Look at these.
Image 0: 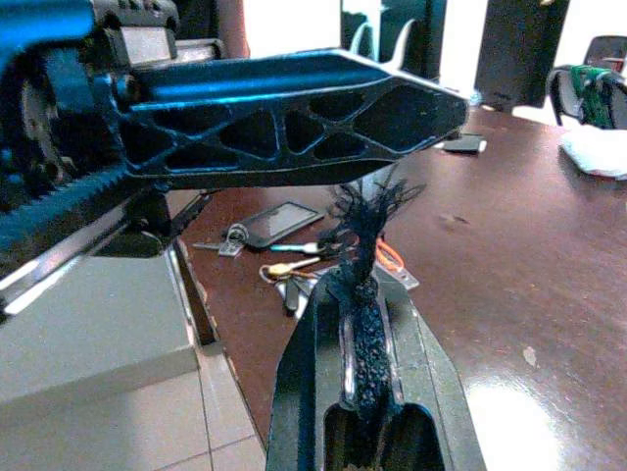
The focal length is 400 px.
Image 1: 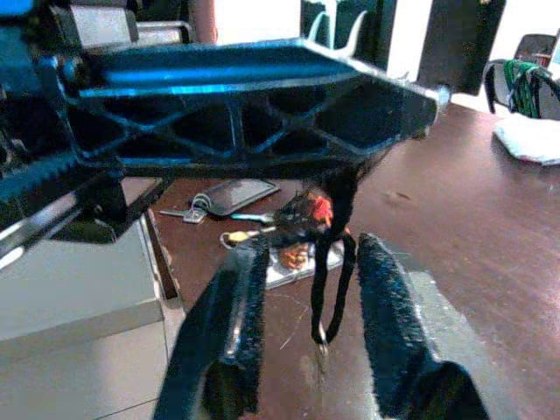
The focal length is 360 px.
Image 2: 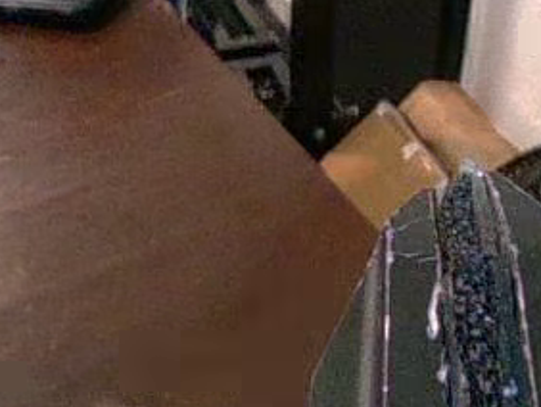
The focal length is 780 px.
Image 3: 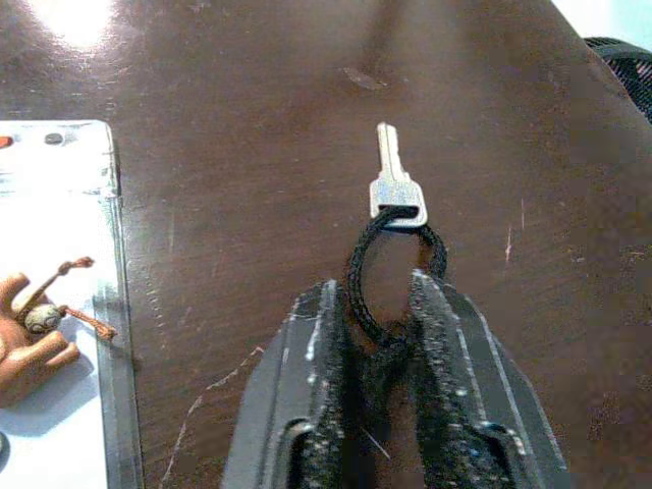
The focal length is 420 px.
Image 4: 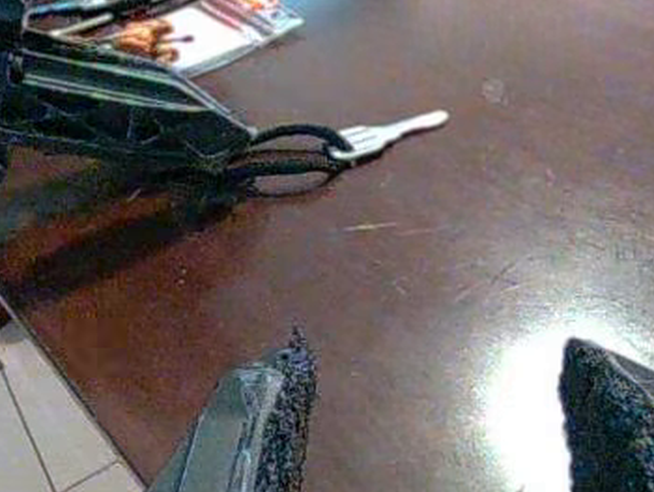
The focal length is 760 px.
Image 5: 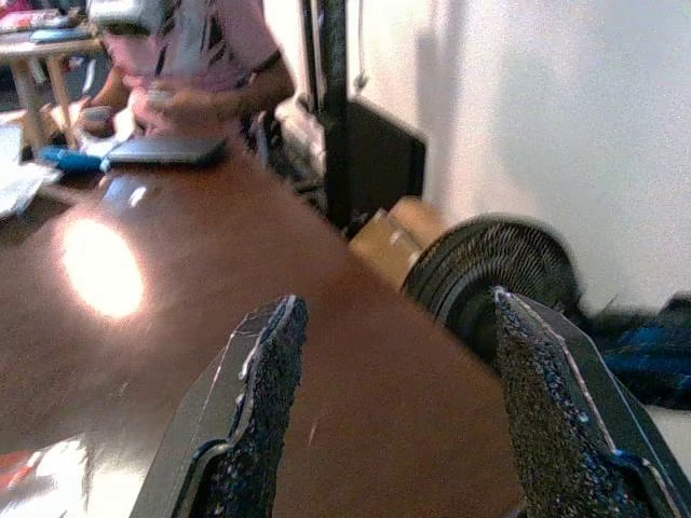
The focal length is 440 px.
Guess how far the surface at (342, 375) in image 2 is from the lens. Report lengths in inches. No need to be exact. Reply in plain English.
The surface at (342, 375) in image 2 sits about 3 inches away.
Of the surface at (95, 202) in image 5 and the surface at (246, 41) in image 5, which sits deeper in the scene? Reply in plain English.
The surface at (246, 41) in image 5 is further.
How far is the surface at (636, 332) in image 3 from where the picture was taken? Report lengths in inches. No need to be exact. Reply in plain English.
It's 5 inches away.
